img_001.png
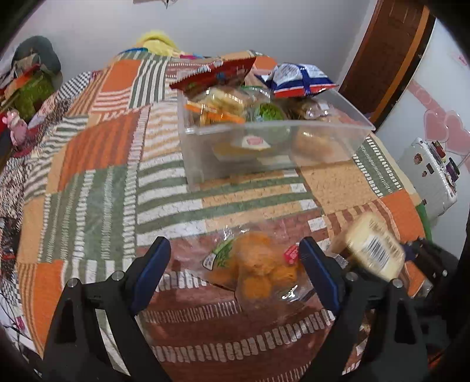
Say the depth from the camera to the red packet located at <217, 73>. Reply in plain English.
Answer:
That's 16.2 centimetres.
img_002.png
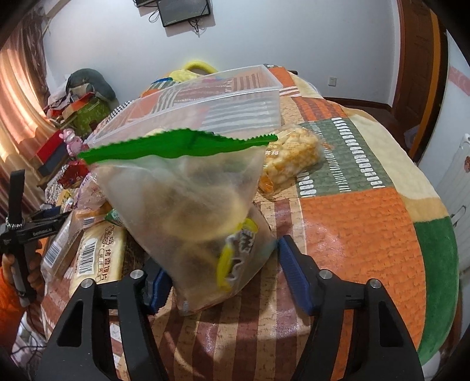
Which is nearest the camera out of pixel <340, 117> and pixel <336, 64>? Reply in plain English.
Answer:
It looks like pixel <340, 117> is nearer.
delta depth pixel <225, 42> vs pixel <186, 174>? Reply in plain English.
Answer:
Roughly 102.7 centimetres.
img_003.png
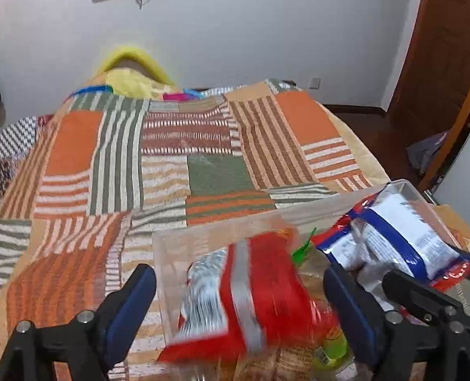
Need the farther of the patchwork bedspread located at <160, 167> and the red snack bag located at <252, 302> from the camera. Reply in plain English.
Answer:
The patchwork bedspread is further.
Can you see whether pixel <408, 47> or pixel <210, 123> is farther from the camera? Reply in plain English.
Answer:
pixel <408, 47>
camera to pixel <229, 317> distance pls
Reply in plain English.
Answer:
It's about 10.3 centimetres away.
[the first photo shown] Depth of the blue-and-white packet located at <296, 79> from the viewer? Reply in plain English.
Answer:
The depth is 18.2 centimetres.
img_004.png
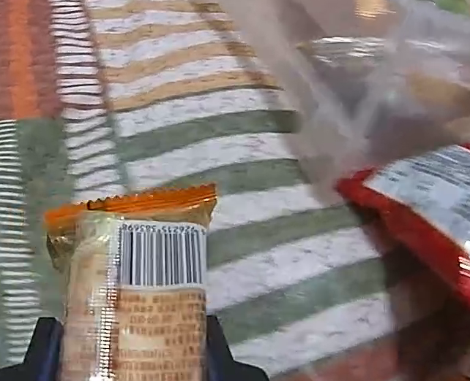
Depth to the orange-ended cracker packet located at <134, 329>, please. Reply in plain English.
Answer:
It's about 9.3 centimetres away.
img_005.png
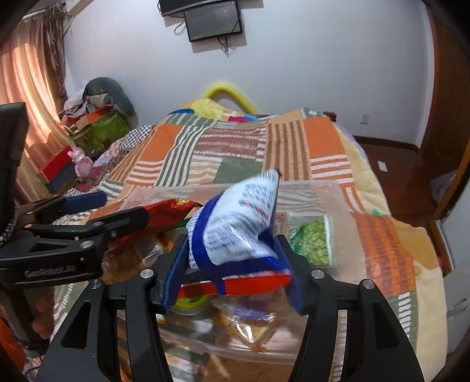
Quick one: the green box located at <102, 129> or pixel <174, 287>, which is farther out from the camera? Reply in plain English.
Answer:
It's the green box located at <102, 129>.
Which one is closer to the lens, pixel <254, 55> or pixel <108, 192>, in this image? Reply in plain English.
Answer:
That's pixel <108, 192>.
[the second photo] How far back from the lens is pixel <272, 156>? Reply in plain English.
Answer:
I'd say 14.2 centimetres.
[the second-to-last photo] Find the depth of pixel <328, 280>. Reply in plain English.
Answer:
Close to 13.7 centimetres.
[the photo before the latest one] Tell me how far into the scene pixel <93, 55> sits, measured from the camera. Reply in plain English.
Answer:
Close to 19.4 centimetres.
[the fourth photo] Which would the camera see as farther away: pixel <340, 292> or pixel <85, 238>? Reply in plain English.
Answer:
Pixel <340, 292> is deeper.
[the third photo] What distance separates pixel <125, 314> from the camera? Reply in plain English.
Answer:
I'd say 7.5 centimetres.
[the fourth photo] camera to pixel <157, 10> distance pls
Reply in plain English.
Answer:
About 22.1 centimetres.
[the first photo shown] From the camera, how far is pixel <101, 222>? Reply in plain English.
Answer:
Looks like 16.6 centimetres.
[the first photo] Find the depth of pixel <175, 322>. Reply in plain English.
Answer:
Somewhere near 11.7 centimetres.
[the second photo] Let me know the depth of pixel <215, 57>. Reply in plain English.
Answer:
119.7 centimetres or so.
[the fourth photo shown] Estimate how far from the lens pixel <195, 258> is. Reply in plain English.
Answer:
The camera is 10.6 centimetres from pixel <195, 258>.
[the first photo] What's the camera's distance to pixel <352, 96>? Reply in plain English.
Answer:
It's roughly 158.9 centimetres from the lens.
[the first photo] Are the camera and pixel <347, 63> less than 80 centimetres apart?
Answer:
nope
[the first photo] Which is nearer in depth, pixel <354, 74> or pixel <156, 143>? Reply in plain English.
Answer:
Pixel <156, 143> is in front.
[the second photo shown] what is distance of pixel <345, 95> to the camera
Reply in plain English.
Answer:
Approximately 137.3 centimetres.
